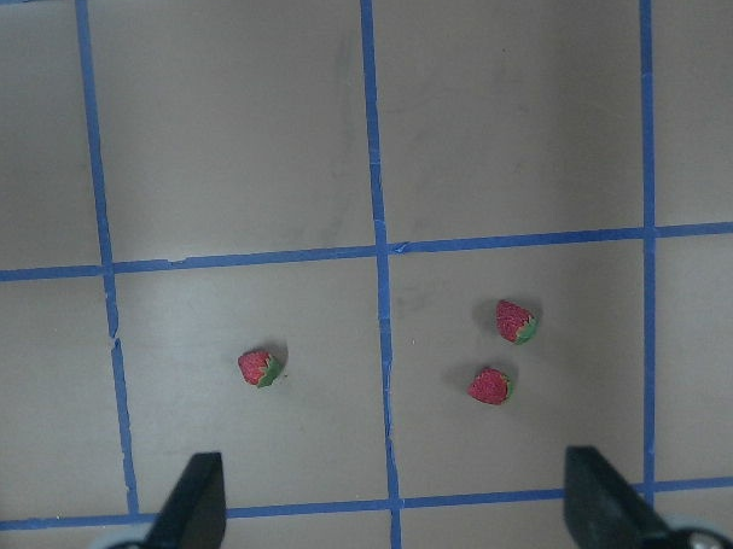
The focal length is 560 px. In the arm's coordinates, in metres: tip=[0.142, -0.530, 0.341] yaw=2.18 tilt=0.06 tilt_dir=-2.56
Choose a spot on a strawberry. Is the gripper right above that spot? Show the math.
Strawberry: pixel (517, 325)
Going straight down, the gripper lands at: (365, 309)
Gap right in the picture ≈ 0.127 m
Gap up in the picture ≈ -0.012 m
Picture right, in the arm's axes = (cos(yaw), sin(yaw)) = (cos(2.18), sin(2.18)) = (-0.572, 0.820)
Picture up, in the arm's axes = (-sin(yaw), cos(yaw)) = (-0.820, -0.572)
Move = gap right × picture right + gap up × picture up = 0.127 × (-0.572, 0.820) + (-0.012) × (-0.820, -0.572) = (-0.063, 0.111) m
New position = tip + move = (0.142, -0.530) + (-0.063, 0.111) = (0.079, -0.419) m
Distance to move = √((-0.063)² + 0.111²) = 0.128 m
Lined up (within 0.02 m)? 0.128 ≥ 0.02, so no
